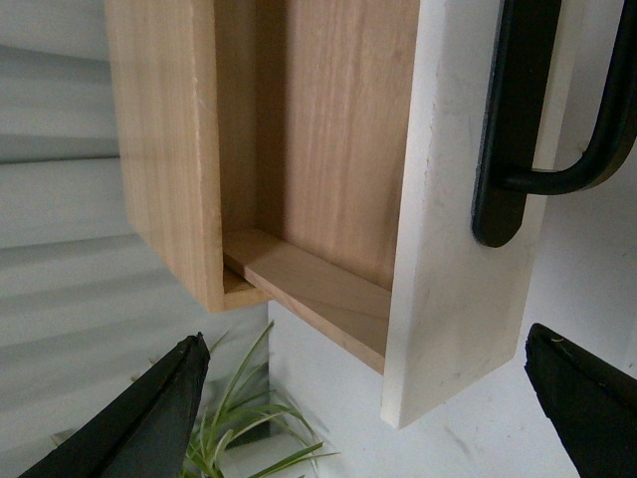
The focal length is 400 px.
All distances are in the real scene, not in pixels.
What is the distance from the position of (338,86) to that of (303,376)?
0.460 meters

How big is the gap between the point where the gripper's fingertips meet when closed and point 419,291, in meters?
0.024

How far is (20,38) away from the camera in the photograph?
1.246 feet

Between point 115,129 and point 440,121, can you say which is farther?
point 115,129

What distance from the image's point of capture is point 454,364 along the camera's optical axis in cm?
13.5

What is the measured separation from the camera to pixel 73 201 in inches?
17.31

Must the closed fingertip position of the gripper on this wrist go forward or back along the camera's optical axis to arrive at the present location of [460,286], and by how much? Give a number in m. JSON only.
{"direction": "forward", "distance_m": 0.021}

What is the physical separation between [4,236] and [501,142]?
0.486m

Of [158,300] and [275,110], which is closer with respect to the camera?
[275,110]

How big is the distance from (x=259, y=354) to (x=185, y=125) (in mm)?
509

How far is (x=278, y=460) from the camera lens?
1.837ft

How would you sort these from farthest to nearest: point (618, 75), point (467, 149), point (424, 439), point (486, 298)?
1. point (424, 439)
2. point (486, 298)
3. point (467, 149)
4. point (618, 75)

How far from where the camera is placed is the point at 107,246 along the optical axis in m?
0.491

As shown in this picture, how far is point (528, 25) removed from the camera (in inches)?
3.99

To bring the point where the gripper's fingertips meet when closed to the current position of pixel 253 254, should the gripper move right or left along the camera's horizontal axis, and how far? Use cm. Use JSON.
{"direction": "left", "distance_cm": 5.3}

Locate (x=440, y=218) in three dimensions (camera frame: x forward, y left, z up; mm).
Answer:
(108, -33, 7)

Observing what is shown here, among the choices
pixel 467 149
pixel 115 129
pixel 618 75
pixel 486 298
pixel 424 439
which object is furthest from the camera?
pixel 115 129

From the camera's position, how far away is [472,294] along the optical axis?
0.128 metres

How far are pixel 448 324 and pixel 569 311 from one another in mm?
192

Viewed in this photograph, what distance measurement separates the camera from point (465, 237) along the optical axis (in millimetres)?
117

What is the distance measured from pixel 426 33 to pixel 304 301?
14.3 centimetres

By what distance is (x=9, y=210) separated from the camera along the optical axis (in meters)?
0.408

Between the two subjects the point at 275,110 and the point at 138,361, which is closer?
the point at 275,110

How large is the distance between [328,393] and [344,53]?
0.440m

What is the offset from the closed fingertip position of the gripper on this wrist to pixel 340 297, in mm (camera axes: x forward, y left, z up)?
(112, -3, -7)

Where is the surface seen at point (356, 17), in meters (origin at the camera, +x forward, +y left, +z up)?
(0.211, -0.021, 0.121)

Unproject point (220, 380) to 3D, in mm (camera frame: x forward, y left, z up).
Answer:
(624, 154, -214)
